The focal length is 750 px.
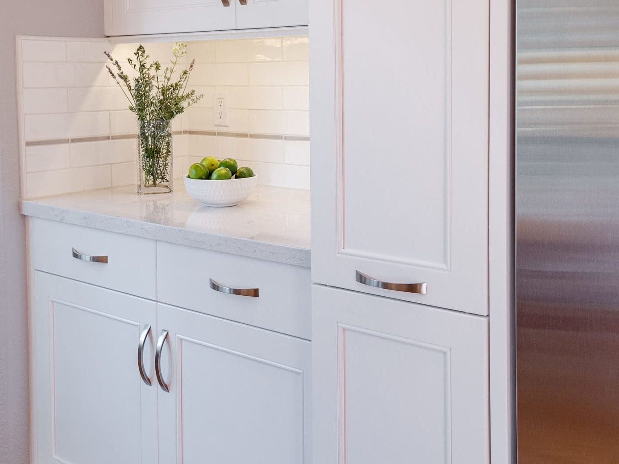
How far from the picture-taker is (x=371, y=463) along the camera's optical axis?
1522 millimetres

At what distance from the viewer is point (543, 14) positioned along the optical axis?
119 cm

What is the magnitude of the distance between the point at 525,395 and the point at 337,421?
17.0 inches

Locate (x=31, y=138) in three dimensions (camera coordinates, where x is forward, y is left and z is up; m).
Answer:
(2.37, 0.88, 0.29)

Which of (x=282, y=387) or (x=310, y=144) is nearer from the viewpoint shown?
(x=310, y=144)

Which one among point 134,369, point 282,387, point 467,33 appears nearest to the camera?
point 467,33

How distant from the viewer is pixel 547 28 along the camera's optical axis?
1.19m

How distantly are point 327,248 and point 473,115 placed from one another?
0.42m

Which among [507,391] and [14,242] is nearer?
[507,391]

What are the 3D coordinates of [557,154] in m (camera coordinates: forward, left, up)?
(1.20, -0.40, 0.13)

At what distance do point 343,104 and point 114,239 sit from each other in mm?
938

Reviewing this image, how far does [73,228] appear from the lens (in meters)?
2.23

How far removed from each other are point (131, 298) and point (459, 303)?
1082mm

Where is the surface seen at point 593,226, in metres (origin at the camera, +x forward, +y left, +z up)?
(1.18, -0.45, 0.01)

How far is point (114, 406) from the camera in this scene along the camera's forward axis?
2.20 meters

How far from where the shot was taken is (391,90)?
139cm

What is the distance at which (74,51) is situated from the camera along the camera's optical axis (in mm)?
2455

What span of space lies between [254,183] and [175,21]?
548 mm

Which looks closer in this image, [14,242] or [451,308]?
[451,308]

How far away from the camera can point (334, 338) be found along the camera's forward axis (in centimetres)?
155

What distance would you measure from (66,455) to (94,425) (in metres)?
0.20

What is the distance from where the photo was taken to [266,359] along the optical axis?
1.81 meters

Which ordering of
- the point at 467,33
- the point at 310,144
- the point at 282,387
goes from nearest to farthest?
the point at 467,33 → the point at 310,144 → the point at 282,387
